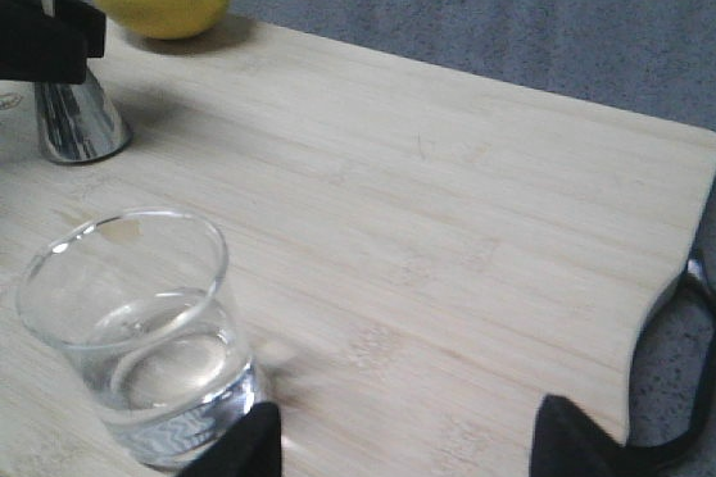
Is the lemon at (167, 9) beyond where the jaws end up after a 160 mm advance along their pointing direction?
yes

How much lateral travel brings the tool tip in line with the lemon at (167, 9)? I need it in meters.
left by 0.130 m

